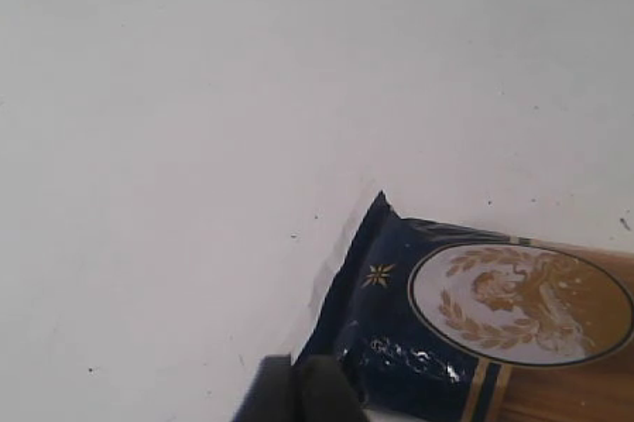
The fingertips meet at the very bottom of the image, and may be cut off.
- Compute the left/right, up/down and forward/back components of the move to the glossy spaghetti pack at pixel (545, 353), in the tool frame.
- Right 8.0 centimeters, then down 4.5 centimeters, then forward 9.2 centimeters.
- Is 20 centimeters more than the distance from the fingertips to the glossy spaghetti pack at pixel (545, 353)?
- Yes.
